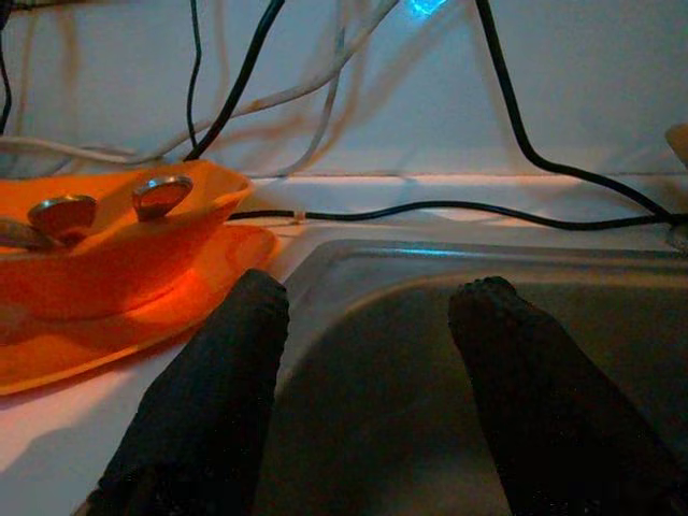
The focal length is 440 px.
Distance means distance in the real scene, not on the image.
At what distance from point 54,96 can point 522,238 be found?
44.0 centimetres

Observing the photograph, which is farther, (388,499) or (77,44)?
(77,44)

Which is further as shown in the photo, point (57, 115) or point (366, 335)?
point (57, 115)

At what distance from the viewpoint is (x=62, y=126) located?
16.41 inches

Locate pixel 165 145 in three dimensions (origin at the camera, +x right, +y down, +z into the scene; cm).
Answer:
(-16.2, -9.7, 38.5)

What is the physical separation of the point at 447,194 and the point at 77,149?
35.4cm

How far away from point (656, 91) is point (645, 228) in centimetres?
9.2

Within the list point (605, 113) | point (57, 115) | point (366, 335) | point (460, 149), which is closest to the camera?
point (366, 335)

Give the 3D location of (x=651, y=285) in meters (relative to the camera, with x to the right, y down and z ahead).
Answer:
(0.180, 0.019, 0.251)

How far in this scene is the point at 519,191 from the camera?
0.33 m

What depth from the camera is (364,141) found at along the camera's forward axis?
35.6 cm

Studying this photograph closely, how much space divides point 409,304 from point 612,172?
18.5cm

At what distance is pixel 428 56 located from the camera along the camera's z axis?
31.3cm

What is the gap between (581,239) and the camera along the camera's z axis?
0.995 feet

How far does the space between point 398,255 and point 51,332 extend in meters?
0.21

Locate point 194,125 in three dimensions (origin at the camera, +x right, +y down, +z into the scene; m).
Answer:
(-0.127, -0.108, 0.362)

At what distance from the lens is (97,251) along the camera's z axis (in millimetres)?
181

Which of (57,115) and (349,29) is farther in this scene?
(57,115)

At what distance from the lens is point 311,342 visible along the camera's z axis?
21.5 centimetres

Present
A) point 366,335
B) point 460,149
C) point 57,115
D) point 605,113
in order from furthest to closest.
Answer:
1. point 57,115
2. point 460,149
3. point 605,113
4. point 366,335

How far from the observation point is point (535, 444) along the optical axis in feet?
0.23

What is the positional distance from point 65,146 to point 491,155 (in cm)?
40.0

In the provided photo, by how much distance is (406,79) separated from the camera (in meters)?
0.32
